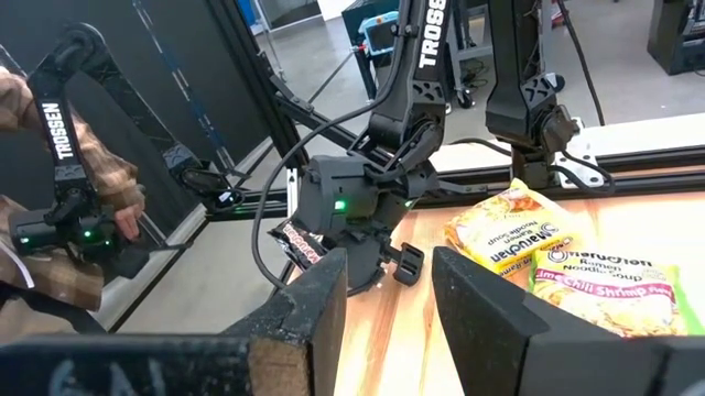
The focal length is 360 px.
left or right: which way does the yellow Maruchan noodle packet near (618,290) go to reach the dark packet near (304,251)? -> left
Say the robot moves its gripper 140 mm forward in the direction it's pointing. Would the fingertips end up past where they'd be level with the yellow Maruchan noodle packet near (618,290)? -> nope
